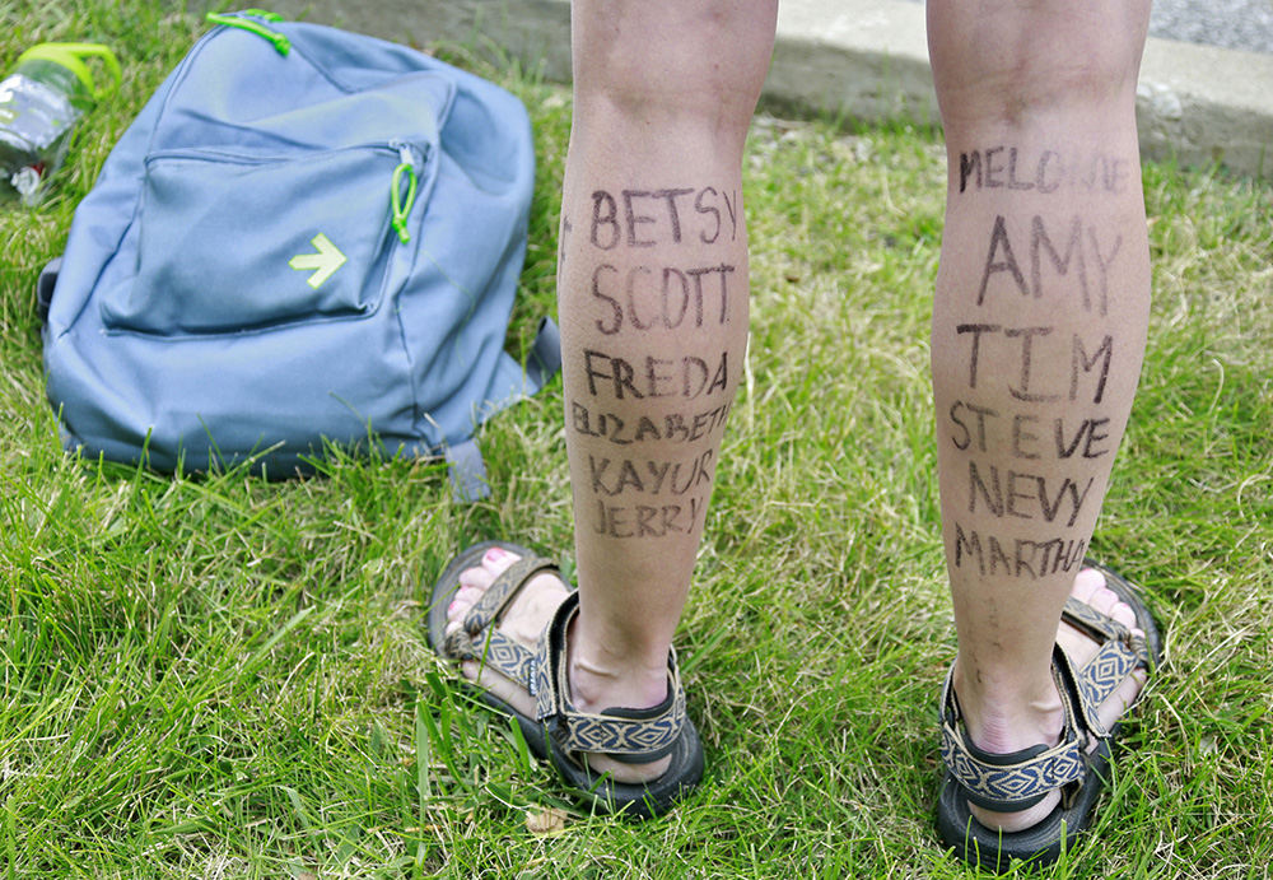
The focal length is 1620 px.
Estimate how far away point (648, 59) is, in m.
0.714
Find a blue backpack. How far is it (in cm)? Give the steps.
Position in the image: (297, 259)
Opposite edges: (49, 389), (530, 140)
Apparent size = sqrt((530 - 49)^2 + (389 - 140)^2) = 542 px
True size: about 35.1 cm
Depth = focal length * true size / apparent size = 1620 * 35.1 / 542 = 104.9 cm
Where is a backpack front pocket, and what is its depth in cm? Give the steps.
Position in the image: (260, 241)
Opposite edges: (105, 299), (400, 200)
Apparent size = sqrt((400 - 105)^2 + (299 - 200)^2) = 311 px
True size: about 20.0 cm
Depth = focal length * true size / apparent size = 1620 * 20.0 / 311 = 104.2 cm
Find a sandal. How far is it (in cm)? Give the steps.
Position in the image: (1041, 759)
Opposite edges: (968, 861), (1143, 604)
Apparent size = sqrt((1143 - 968)^2 + (861 - 604)^2) = 311 px
True size: about 15.8 cm
Depth = focal length * true size / apparent size = 1620 * 15.8 / 311 = 82.3 cm
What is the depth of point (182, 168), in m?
1.058
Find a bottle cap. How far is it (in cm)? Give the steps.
Position in the image: (78, 64)
Opposite edges: (28, 49), (122, 78)
Apparent size = sqrt((122 - 28)^2 + (78 - 49)^2) = 98 px
True size: about 7.4 cm
Depth = focal length * true size / apparent size = 1620 * 7.4 / 98 = 122.3 cm
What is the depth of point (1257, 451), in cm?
102.8
